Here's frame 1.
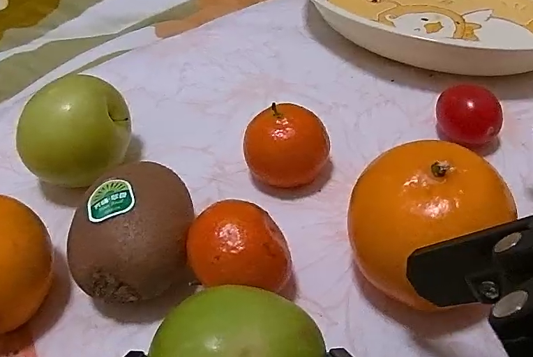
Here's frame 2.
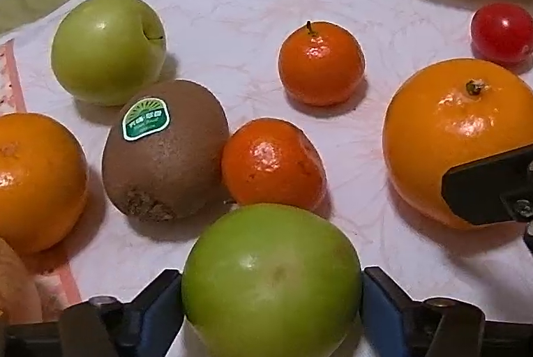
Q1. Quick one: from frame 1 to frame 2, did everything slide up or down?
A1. up

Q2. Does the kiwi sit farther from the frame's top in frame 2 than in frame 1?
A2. no

